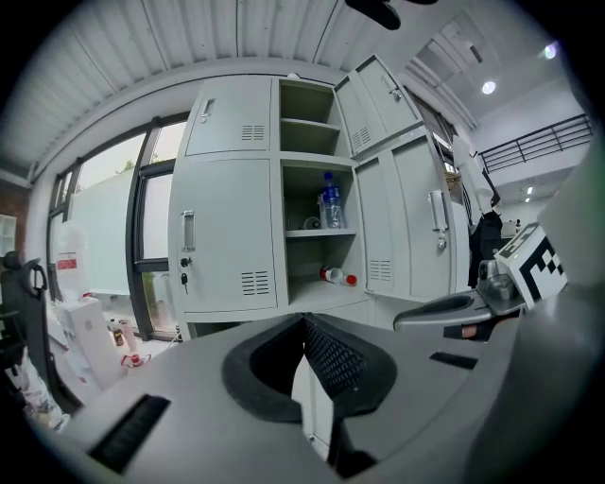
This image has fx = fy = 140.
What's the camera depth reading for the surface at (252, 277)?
353 millimeters

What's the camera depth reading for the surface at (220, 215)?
340 millimeters

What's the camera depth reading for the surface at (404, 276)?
322 millimeters

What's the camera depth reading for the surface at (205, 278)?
324 millimeters

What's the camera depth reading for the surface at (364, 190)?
430 millimeters

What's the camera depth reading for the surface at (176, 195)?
310 millimeters

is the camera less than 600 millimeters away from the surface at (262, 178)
yes

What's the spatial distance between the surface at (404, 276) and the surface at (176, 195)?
653 millimeters

